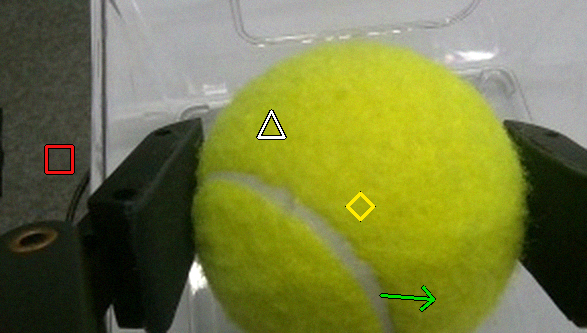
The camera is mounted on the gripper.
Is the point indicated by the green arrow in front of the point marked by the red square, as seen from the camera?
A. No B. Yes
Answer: B
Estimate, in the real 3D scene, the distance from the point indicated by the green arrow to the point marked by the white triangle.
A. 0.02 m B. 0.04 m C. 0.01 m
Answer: B
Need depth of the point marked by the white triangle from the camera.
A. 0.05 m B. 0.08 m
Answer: B
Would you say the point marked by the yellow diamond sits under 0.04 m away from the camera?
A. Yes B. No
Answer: B
